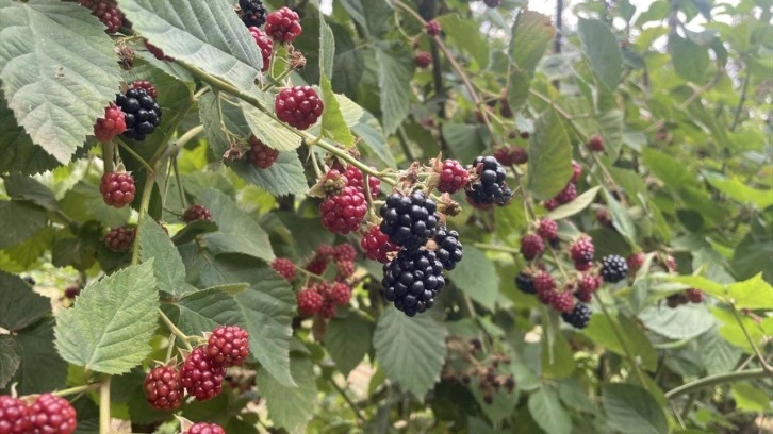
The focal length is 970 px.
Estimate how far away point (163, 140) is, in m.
0.43
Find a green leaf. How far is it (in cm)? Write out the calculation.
Position in the image: (111, 321)
Edges: (75, 364), (152, 261)
Size in pixels = √((152 − 75)² + (364 − 261)²) = 129 px
True size ≈ 4.5 cm
Distance from the camera = focal length × true size / size in pixels = 970 × 4.5 / 129 = 33.8 cm
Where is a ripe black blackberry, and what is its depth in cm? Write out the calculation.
Position in the image: (413, 281)
Edges: (398, 310), (428, 250)
Size in pixels = √((428 − 398)² + (310 − 250)²) = 67 px
True size ≈ 2.5 cm
Distance from the camera = focal length × true size / size in pixels = 970 × 2.5 / 67 = 36.2 cm
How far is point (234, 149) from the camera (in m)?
0.40
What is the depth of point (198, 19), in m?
0.35
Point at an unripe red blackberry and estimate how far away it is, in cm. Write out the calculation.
Position in the image: (201, 376)
Edges: (193, 350), (210, 398)
Size in pixels = √((210 − 193)² + (398 − 350)²) = 51 px
True size ≈ 1.8 cm
Distance from the camera = focal length × true size / size in pixels = 970 × 1.8 / 51 = 34.2 cm
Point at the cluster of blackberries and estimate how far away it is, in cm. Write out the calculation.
Position in the image: (198, 369)
Edges: (149, 403), (248, 335)
Size in pixels = √((248 − 149)² + (403 − 335)²) = 120 px
True size ≈ 4.3 cm
Distance from the camera = focal length × true size / size in pixels = 970 × 4.3 / 120 = 34.8 cm
